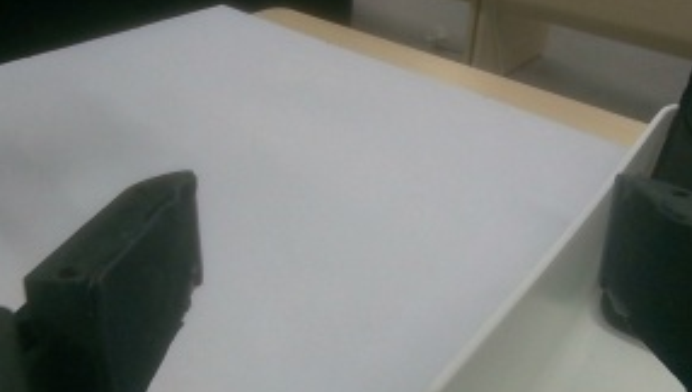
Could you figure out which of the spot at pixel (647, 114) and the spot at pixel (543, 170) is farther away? I think the spot at pixel (647, 114).
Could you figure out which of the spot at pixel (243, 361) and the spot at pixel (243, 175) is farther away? I think the spot at pixel (243, 175).
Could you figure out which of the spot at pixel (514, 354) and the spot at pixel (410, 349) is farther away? I think the spot at pixel (410, 349).
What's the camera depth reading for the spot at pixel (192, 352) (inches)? That's 10.2 inches.
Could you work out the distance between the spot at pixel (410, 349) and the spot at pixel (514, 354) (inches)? Roughly 3.4 inches in a straight line.
